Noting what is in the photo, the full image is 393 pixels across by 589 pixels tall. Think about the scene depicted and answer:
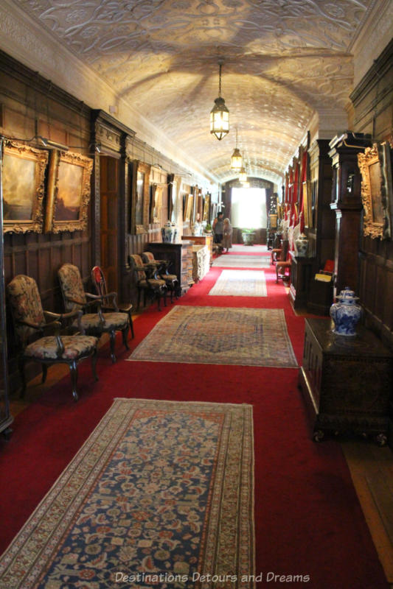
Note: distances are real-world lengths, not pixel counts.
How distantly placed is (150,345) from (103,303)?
1049 mm

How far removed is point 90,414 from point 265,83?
6.95 meters

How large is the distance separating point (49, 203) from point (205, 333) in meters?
3.26

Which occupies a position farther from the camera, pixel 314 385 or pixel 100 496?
pixel 314 385

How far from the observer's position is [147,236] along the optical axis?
441 inches

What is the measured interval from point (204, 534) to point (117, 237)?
6824 millimetres

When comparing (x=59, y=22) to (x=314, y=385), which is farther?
(x=59, y=22)

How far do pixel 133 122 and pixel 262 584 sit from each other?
8.80 m

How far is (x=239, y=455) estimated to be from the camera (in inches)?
150

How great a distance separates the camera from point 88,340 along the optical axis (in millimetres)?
5191

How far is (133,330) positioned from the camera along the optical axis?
7.54m

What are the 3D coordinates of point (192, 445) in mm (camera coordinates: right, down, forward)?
(-36, 1219, 3967)

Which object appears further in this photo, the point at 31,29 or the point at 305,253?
the point at 305,253

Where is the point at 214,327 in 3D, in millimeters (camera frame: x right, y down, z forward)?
(293, 544, 8172)

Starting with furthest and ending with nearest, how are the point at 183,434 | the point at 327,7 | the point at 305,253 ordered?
the point at 305,253 → the point at 327,7 → the point at 183,434

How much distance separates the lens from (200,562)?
2607 mm

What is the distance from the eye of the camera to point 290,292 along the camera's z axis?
36.4ft

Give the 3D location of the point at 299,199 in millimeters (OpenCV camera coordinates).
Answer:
(2714, -2510, 12961)

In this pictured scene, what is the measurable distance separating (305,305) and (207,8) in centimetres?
596

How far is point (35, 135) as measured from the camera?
5363 mm

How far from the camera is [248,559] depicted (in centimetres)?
264

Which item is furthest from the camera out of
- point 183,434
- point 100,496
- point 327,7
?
point 327,7

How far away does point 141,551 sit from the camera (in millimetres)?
2684
